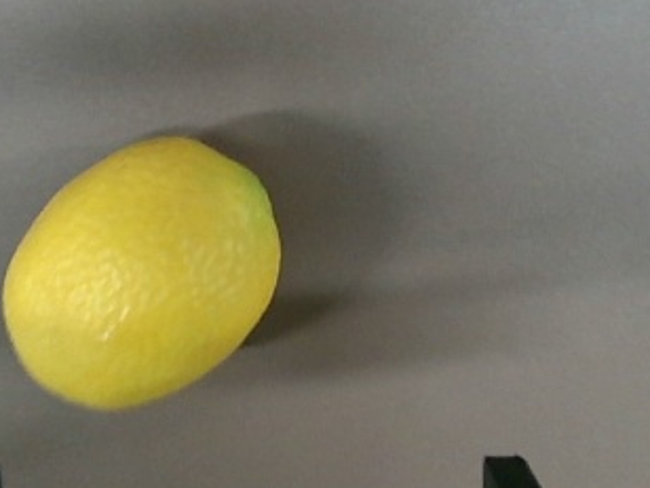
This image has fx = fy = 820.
- Tell me how wide the lemon is. I need it in centimeters. Reply in plain English.
- To grasp the lemon, the gripper must open about 7.9 centimetres.
